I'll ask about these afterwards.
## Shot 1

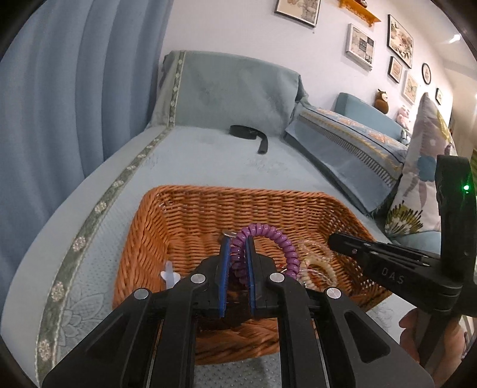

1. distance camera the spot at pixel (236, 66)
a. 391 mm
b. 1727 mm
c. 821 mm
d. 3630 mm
c
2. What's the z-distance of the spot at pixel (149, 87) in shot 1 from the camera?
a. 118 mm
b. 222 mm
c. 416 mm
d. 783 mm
d
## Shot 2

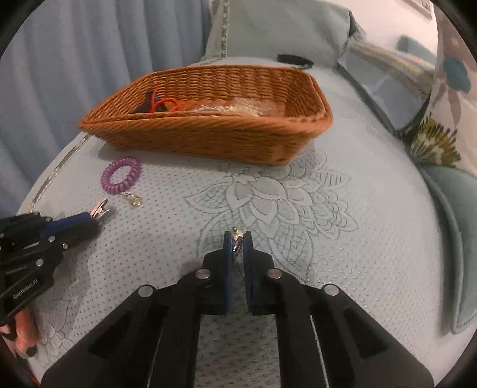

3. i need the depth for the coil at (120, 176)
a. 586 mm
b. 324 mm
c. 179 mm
c
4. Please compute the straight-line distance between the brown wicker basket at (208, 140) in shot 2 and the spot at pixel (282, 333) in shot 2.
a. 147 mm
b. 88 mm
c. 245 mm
a
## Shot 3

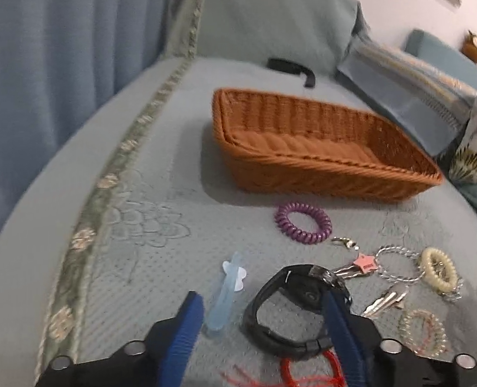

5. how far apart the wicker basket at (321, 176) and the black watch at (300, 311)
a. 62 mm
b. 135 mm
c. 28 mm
b
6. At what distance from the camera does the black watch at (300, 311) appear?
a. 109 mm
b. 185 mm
b
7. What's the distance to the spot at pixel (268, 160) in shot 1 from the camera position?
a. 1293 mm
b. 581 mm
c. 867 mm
b
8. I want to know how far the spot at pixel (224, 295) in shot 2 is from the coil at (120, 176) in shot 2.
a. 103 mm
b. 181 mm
b
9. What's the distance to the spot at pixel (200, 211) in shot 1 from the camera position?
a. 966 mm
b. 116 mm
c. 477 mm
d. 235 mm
d
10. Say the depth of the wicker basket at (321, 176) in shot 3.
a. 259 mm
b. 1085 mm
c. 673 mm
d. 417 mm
a
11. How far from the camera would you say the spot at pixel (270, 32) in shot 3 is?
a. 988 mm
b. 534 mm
a
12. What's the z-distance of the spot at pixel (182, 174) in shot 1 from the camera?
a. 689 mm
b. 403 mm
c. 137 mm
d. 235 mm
b
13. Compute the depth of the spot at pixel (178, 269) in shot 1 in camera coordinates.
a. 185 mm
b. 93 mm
a
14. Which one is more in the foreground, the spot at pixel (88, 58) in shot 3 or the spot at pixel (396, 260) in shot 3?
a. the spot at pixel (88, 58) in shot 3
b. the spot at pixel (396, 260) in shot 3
b
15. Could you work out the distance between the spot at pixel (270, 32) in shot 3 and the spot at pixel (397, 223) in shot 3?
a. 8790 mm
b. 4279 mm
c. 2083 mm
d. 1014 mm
d
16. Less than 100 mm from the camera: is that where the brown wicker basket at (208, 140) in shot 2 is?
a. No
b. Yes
a
